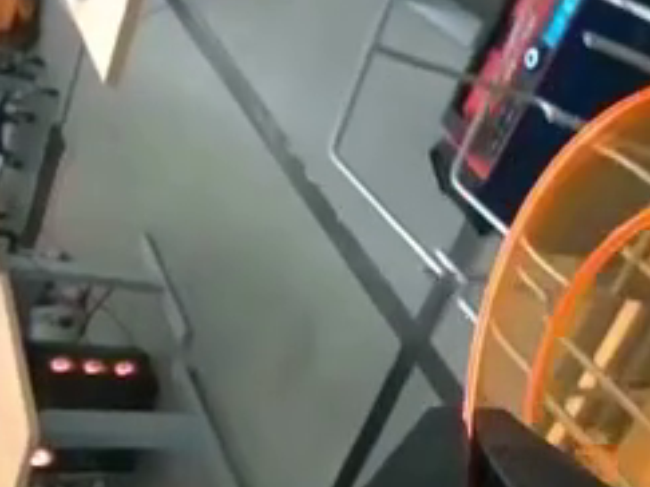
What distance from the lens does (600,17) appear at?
3.812 feet

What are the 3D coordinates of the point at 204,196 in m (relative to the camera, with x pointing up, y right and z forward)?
(0.164, -0.425, 3.169)

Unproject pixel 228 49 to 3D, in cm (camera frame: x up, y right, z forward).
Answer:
(68.2, -33.3, 314.0)

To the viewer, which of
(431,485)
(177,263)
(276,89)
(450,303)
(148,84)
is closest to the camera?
(431,485)

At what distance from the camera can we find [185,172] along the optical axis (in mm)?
3352

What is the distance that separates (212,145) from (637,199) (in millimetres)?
3090

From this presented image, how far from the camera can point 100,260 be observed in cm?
414.8

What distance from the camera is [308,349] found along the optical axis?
94.52 inches

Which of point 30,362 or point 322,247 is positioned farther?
point 30,362

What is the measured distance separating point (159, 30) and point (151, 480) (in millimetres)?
1880

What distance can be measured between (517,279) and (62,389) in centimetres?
315.4

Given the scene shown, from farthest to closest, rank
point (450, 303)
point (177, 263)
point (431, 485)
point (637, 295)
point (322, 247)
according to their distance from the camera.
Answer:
point (177, 263), point (322, 247), point (450, 303), point (637, 295), point (431, 485)

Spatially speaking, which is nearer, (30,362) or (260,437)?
(260,437)

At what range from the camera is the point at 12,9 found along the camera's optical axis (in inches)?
212.85

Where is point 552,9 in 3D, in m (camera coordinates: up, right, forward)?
(0.321, 0.314, 1.187)

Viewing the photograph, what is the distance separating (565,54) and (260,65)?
6.036ft

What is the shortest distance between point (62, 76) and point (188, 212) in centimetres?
230.0

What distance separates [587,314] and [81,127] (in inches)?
189.01

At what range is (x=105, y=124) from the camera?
4.33 m

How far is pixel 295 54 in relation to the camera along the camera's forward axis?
2697 millimetres

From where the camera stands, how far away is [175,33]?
3.65 m

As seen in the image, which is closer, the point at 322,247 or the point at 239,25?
the point at 322,247

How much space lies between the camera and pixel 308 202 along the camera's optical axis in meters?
2.50
